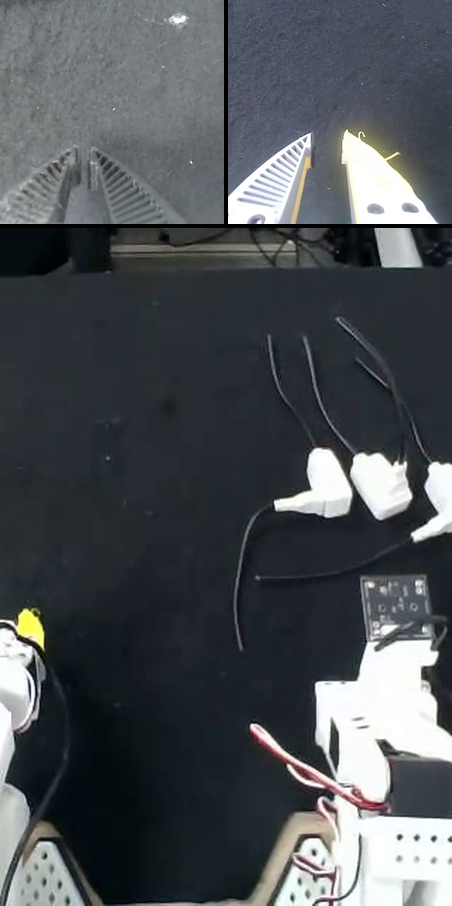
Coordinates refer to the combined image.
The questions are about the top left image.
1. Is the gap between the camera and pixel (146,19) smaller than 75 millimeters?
No.
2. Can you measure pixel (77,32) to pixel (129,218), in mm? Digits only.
94
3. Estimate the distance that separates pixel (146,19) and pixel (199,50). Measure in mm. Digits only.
31
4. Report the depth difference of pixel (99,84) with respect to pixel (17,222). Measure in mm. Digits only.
55
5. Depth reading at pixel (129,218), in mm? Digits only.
86
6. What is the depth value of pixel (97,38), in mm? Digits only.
137
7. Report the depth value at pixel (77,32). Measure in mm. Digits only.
137
